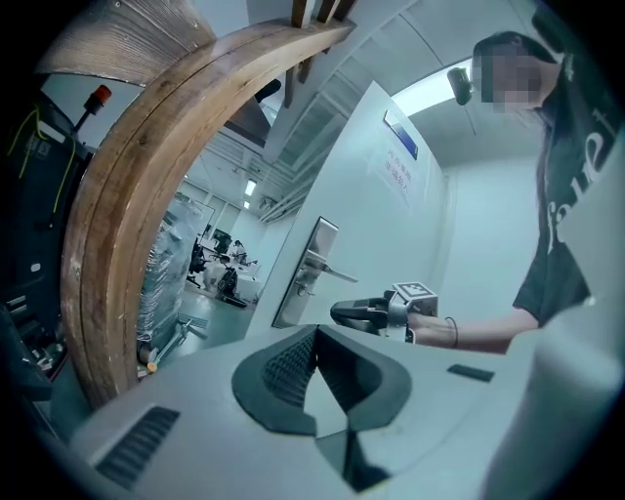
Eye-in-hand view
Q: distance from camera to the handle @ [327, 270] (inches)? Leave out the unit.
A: 15.7
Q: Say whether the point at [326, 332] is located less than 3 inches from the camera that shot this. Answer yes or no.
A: no
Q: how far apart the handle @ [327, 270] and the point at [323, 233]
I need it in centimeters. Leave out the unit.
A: 10.1
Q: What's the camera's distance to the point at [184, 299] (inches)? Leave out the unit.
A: 59.8
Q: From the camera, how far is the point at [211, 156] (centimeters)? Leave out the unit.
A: 284.9
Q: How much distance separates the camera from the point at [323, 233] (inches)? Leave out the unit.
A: 16.1
